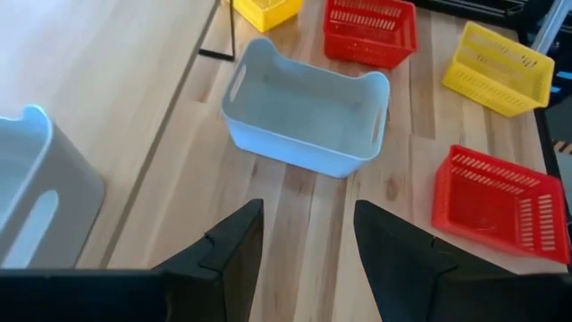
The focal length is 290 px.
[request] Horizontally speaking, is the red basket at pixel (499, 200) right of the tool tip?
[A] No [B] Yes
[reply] B
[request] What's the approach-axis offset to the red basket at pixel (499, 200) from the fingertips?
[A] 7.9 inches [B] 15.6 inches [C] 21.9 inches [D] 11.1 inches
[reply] D
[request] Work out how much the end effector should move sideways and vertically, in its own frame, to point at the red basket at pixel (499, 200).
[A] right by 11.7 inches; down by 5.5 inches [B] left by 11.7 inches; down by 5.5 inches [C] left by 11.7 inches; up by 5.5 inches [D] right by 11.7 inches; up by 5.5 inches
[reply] A
